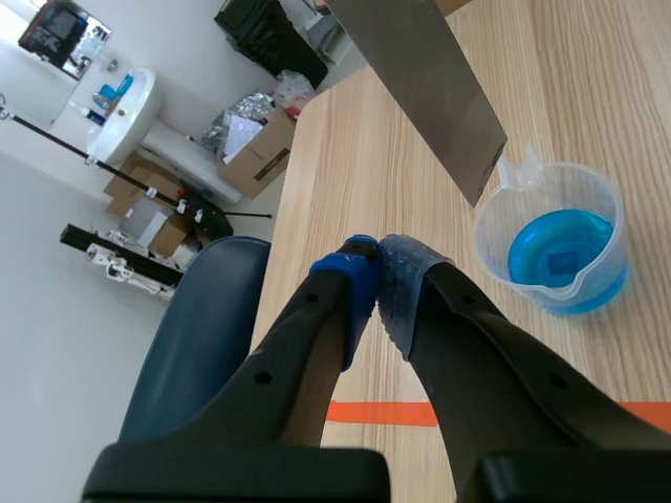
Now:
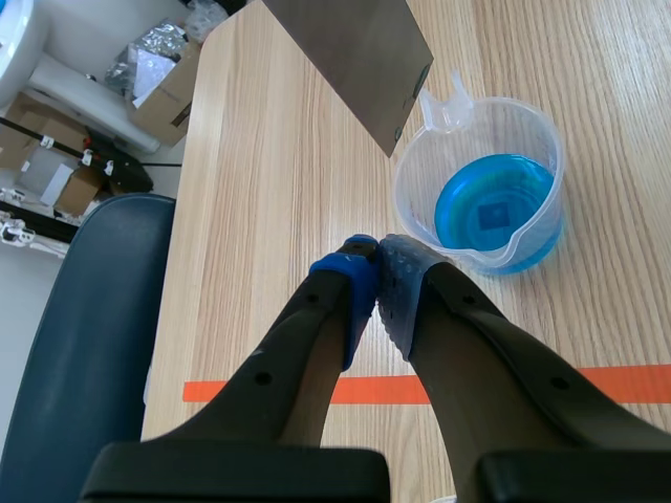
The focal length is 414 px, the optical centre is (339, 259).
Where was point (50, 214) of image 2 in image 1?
[146, 254]
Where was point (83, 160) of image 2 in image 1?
[178, 209]
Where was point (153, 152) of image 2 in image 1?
[235, 203]
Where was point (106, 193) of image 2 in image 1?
[192, 238]
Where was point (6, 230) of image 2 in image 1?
[111, 266]
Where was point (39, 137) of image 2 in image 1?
[145, 188]
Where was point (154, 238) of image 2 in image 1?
[250, 275]
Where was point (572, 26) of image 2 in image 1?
[635, 101]
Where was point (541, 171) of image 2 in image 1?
[604, 223]
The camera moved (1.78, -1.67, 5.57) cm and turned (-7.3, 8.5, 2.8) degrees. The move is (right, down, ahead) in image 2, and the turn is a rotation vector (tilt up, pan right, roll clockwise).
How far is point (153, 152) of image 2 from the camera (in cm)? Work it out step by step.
In image 1: (235, 203)
Lens distortion: small
With the camera's turn undone = (235, 203) rotated by (7.3, -8.5, -2.8) degrees = (159, 151)
Disparity in x = 159 - 153 = 6 px, too small to triangulate
Depth by eye ≈ 215.4 cm
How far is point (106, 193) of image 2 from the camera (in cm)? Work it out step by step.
In image 1: (192, 238)
Lens distortion: small
With the camera's turn undone = (192, 238) rotated by (7.3, -8.5, -2.8) degrees = (113, 191)
Disparity in x = 113 - 106 = 7 px, too small to triangulate
Depth by eye ≈ 197.1 cm
